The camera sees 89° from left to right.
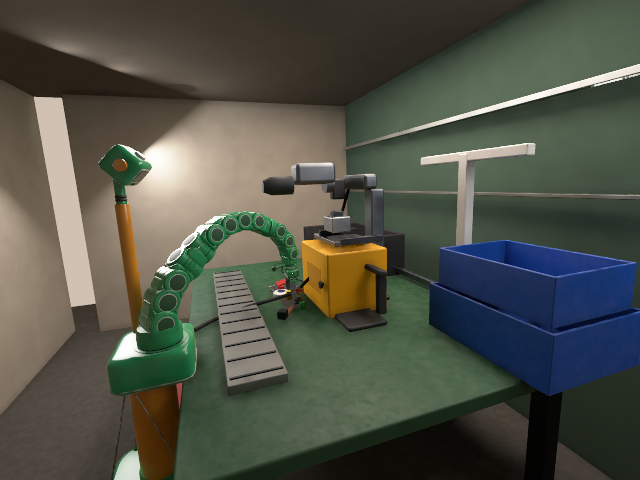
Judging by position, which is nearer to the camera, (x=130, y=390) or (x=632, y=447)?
(x=130, y=390)

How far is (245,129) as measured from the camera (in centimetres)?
365.6

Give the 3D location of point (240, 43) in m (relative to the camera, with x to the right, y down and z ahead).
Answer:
(-0.517, -1.277, 2.122)

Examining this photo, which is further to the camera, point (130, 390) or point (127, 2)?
point (127, 2)

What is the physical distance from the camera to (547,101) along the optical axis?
170.4 cm

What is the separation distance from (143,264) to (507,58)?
3644 mm

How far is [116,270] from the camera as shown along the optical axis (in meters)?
3.436

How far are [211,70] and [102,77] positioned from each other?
91.1cm

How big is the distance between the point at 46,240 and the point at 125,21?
2.329 metres

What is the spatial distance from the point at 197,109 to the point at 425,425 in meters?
3.529

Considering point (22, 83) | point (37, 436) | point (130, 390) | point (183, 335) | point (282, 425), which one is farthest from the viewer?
point (22, 83)

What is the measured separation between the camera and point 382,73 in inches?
111.28

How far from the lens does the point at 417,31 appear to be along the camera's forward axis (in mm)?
2048

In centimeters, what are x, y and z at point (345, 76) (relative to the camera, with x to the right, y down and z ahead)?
(22.4, -143.6, 286.9)

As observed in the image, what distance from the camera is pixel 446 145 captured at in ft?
7.964

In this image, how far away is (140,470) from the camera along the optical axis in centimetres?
134.8

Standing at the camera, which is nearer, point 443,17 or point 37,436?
point 443,17

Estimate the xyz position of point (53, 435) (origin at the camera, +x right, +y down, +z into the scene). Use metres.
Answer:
(-1.641, 1.204, 2.011)

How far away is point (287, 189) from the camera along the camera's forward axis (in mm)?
1941

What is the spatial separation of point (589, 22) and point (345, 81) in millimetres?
1875

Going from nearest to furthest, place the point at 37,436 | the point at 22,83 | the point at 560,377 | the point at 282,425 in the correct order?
the point at 282,425 → the point at 560,377 → the point at 37,436 → the point at 22,83

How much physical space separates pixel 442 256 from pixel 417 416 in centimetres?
76.6

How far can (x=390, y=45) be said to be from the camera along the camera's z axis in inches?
88.39
